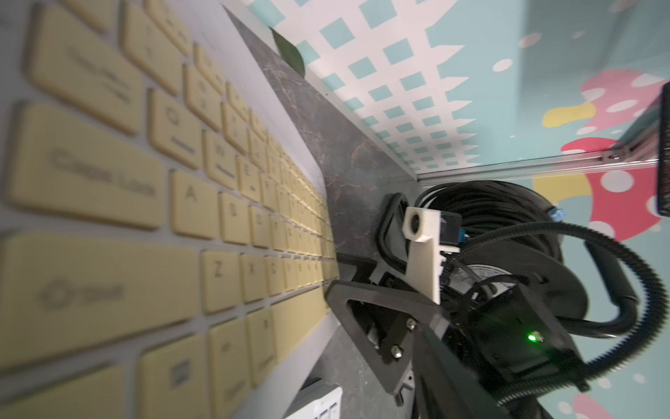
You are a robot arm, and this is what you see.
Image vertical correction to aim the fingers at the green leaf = Up.
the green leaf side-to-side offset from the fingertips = Left 0.055 metres.
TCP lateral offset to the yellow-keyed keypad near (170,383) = Left 0.038 metres.
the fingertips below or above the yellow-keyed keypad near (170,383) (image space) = Above.
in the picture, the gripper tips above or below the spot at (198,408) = Above.
